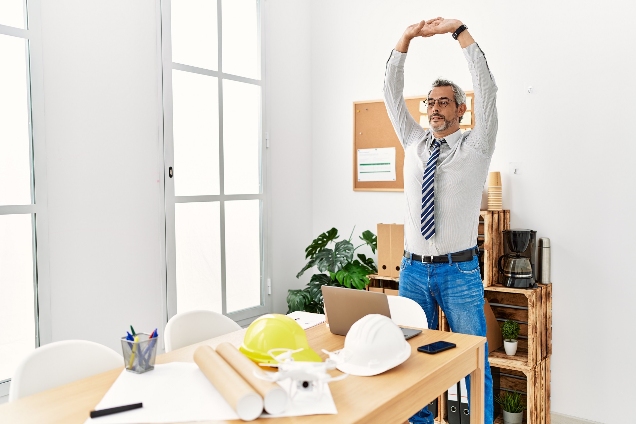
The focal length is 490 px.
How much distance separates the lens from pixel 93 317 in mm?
2555

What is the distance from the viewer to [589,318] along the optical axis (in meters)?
2.84

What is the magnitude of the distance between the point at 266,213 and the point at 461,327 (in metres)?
1.77

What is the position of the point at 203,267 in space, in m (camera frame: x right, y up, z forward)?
(-0.74, -0.36, 3.18)

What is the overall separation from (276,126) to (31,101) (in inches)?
67.8

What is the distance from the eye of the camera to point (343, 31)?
378 cm

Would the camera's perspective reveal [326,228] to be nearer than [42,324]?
No

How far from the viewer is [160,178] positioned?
288 centimetres

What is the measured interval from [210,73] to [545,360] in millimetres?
2700

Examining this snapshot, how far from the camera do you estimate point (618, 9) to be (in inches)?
107

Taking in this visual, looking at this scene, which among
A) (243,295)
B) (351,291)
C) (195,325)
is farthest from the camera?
(243,295)

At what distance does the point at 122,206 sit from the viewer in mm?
2668

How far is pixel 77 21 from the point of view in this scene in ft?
8.11

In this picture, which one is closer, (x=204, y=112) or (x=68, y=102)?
(x=68, y=102)

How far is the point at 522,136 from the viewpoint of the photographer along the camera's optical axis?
3037 millimetres

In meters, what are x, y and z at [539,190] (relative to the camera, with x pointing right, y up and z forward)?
(1.34, 0.13, 2.99)

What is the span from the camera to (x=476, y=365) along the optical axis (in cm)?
171

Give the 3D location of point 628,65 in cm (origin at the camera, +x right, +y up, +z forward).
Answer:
(170, 80, 270)

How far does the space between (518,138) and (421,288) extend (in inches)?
51.3

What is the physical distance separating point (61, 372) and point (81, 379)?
148 mm

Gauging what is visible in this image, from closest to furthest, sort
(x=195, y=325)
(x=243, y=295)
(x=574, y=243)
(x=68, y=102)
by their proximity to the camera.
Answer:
(x=195, y=325) → (x=68, y=102) → (x=574, y=243) → (x=243, y=295)

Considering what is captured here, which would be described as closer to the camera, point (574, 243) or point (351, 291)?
point (351, 291)

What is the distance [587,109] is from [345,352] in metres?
2.25
